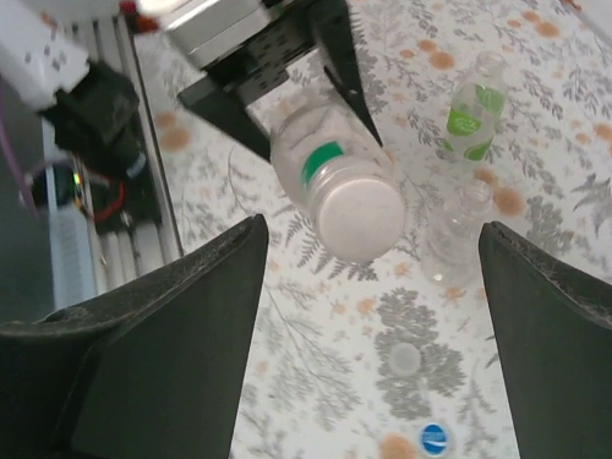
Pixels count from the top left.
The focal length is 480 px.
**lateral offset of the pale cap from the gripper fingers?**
Right by 2.7 cm

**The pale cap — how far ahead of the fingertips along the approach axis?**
Approximately 8.0 cm

